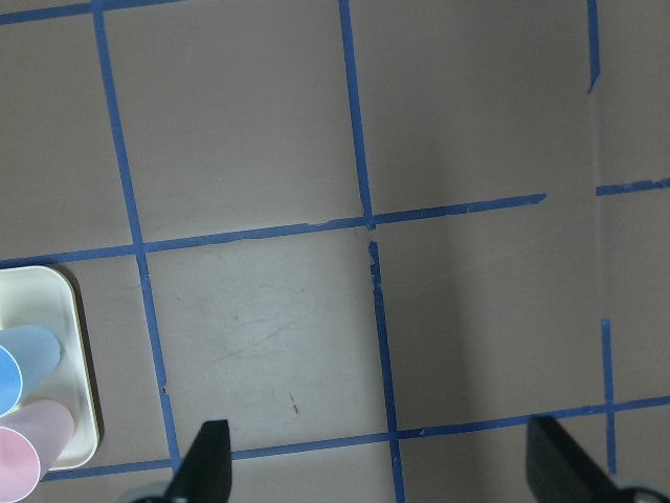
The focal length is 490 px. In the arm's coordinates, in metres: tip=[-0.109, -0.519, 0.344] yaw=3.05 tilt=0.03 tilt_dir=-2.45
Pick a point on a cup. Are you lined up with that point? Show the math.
Cup: pixel (36, 432)
Spot straight below the gripper: (344, 278)
Error right in the image ≈ -0.301 m
Error up in the image ≈ -0.135 m
Image right, in the arm's axes = (cos(yaw), sin(yaw)) = (cos(3.05), sin(3.05)) = (-0.996, 0.091)
Image up, in the arm's axes = (-sin(yaw), cos(yaw)) = (-0.091, -0.996)
Move = error right * image right + error up * image up = -0.301 * (-0.996, 0.091) + (-0.135) * (-0.091, -0.996) = (0.312, 0.107) m
New position = tip + move = (-0.109, -0.519) + (0.312, 0.107) = (0.203, -0.412) m
Length of the move = sqrt(0.312^2 + 0.107^2) = 0.330 m
Lined up (within 0.02 m)? 0.330 >= 0.02, so no
